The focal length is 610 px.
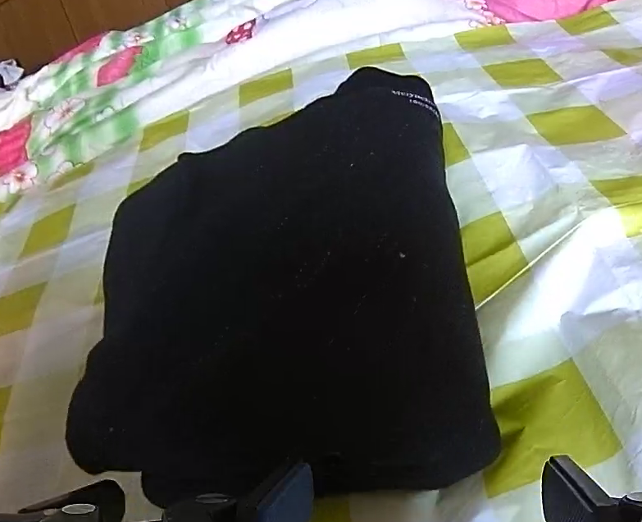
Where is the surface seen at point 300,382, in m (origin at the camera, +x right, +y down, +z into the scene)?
(-0.007, 0.041, 0.208)

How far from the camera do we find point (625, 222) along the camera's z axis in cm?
27.5

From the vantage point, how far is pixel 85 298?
41.7cm

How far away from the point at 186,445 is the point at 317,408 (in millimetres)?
50

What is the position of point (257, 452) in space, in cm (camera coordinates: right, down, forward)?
(-2.3, 6.5, 20.5)

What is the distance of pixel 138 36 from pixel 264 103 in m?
0.614

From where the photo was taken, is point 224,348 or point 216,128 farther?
point 216,128

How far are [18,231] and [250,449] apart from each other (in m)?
0.452

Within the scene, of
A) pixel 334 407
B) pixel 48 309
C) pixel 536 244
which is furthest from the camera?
pixel 48 309

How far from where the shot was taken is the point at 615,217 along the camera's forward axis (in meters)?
0.279

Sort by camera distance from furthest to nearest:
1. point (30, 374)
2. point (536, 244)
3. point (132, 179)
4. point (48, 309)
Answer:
point (132, 179), point (48, 309), point (30, 374), point (536, 244)

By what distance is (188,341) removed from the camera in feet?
0.741

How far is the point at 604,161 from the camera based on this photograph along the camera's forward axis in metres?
0.332

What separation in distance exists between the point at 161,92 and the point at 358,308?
519mm

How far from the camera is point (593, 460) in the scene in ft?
0.638

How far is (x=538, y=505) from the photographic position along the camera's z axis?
0.190 m

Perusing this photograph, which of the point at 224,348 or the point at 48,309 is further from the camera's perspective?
the point at 48,309

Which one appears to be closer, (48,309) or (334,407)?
(334,407)

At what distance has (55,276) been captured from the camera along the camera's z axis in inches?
17.99

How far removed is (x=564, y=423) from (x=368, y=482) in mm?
78

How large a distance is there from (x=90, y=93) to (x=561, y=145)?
0.620 meters

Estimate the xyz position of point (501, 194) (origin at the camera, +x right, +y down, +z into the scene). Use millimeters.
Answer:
(99, -38, 329)

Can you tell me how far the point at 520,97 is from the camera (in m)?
0.433
